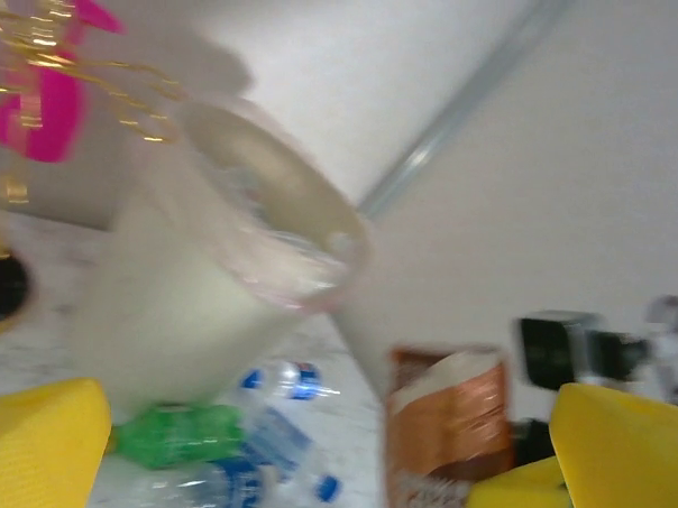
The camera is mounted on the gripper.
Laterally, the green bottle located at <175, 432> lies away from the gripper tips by 16.2 cm to the left.
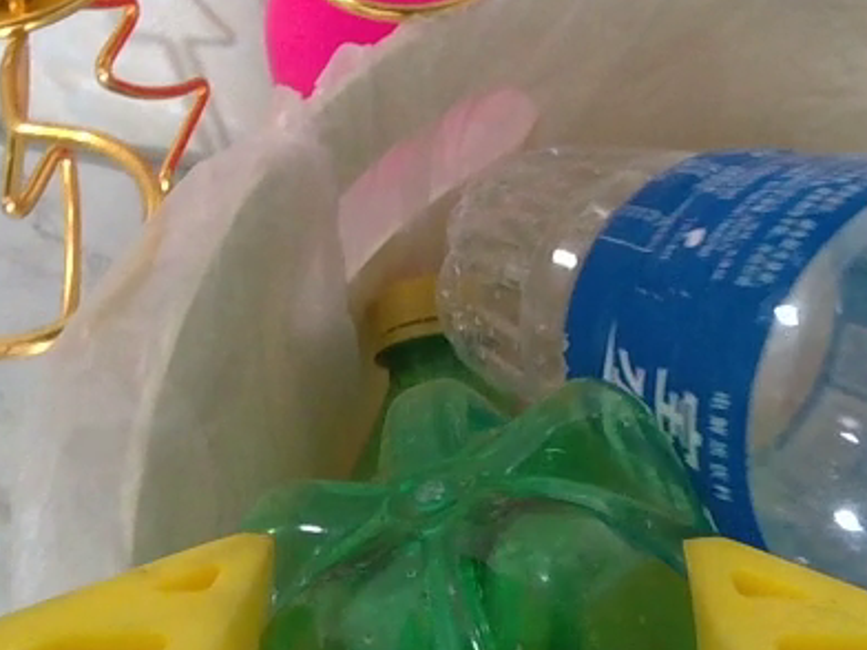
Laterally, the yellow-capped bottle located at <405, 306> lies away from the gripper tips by 1.7 cm to the left.
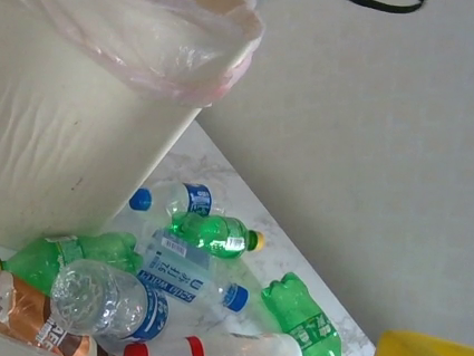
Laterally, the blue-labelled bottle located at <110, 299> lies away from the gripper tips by 5.7 cm to the left.
